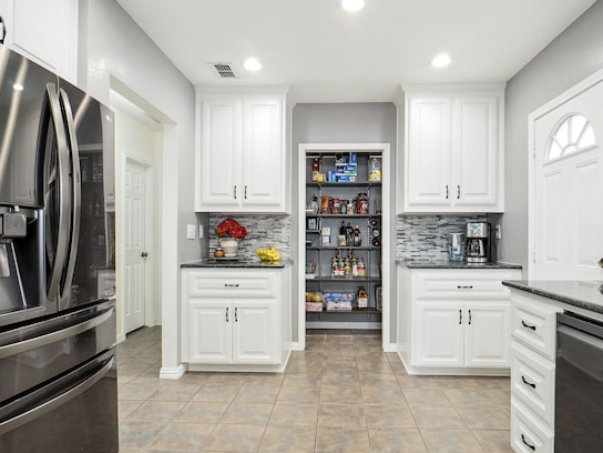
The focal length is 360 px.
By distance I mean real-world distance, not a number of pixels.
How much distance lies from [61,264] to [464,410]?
2.50 metres

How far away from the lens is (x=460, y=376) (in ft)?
9.87

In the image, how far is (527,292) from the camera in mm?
1670

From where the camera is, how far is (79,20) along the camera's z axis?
191 centimetres

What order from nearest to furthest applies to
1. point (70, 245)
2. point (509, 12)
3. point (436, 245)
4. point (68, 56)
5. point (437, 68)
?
point (70, 245)
point (68, 56)
point (509, 12)
point (437, 68)
point (436, 245)

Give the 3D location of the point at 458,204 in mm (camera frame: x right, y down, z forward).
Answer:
(1425, -196, 3232)

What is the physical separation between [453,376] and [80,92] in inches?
126

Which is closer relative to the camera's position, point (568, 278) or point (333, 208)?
point (568, 278)

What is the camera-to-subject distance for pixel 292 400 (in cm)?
258

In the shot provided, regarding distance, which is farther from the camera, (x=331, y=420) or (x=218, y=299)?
(x=218, y=299)

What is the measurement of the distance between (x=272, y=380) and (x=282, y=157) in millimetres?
1917

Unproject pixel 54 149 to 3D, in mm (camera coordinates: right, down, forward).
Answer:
(-833, -261, 1259)

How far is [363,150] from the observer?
379 cm

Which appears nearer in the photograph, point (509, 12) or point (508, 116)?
point (509, 12)

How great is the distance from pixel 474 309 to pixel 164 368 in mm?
2613

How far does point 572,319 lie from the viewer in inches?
54.0

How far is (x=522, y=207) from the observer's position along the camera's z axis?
2855mm

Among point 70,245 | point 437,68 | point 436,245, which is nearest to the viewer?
point 70,245

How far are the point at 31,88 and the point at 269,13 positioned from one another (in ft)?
5.08

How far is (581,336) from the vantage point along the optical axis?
132 centimetres

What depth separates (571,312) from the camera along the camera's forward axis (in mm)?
1399

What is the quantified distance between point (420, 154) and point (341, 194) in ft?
3.99

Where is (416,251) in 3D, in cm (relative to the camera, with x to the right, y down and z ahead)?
(118, 26, 368)
